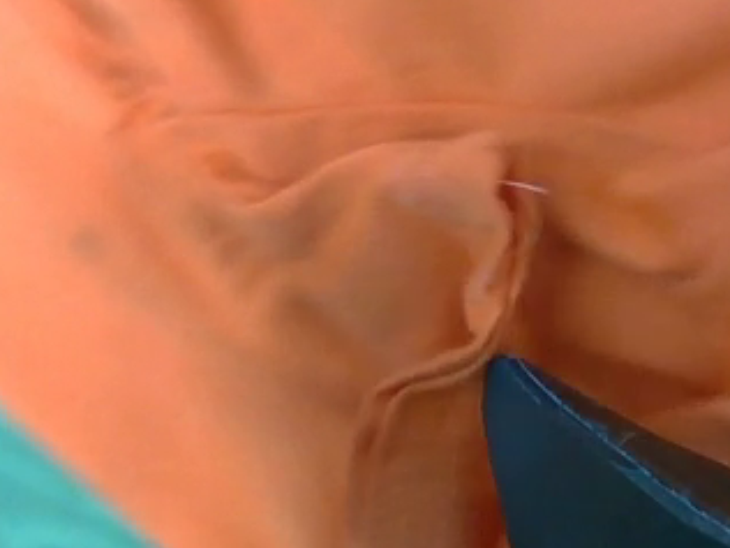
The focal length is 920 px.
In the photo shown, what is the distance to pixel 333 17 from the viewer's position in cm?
17.1

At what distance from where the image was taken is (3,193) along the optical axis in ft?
0.704

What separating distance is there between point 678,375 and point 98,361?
13.0cm

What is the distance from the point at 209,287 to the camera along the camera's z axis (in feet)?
0.628

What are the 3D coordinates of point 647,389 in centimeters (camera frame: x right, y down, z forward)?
(4.8, 2.0, 16.5)

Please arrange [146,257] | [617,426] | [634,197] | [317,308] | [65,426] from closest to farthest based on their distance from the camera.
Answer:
[617,426]
[634,197]
[317,308]
[146,257]
[65,426]

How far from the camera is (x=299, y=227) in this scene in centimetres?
17.6

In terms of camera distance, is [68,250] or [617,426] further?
[68,250]

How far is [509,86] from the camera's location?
0.531 feet

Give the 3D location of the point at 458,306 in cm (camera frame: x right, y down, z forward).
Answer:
(1.6, 0.6, 16.7)

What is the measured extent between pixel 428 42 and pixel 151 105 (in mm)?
61

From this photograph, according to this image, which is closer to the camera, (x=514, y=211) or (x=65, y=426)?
(x=514, y=211)

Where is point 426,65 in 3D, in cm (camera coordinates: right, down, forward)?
(1.1, -3.7, 16.7)

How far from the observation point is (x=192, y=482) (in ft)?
0.708

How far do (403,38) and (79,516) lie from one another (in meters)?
0.150

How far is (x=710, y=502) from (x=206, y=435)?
137 mm

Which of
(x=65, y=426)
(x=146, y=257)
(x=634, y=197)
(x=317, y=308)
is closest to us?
(x=634, y=197)

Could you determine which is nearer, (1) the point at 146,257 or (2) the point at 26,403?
(1) the point at 146,257

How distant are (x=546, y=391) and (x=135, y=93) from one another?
0.111 meters

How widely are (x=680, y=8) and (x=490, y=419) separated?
0.234ft

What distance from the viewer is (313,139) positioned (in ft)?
0.574

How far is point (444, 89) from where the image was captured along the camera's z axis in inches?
6.55

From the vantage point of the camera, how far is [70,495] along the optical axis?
233mm
